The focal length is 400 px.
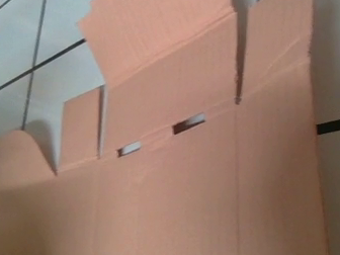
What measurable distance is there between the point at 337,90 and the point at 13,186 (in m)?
0.23

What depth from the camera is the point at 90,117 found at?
244 millimetres

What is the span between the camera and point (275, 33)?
16.6 cm

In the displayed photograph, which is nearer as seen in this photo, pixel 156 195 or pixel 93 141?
pixel 156 195

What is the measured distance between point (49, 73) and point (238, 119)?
177mm

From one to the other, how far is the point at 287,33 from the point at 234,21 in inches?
1.24

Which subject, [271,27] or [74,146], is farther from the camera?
[74,146]

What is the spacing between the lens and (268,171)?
5.87 inches

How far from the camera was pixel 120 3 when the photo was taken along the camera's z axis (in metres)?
0.23

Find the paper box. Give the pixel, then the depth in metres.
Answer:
(177,230), 0.172 metres

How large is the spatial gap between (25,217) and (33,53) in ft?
0.44

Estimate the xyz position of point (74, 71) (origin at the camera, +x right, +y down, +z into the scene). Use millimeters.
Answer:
(-64, -37, 274)

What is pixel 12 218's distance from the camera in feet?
0.89

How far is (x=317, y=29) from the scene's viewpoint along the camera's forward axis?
0.504 ft

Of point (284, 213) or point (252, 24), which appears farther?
point (252, 24)

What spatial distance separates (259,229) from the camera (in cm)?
14.5

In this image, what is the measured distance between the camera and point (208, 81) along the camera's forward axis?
18.5cm

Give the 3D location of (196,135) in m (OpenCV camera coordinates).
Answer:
(0.012, 0.004, 0.180)
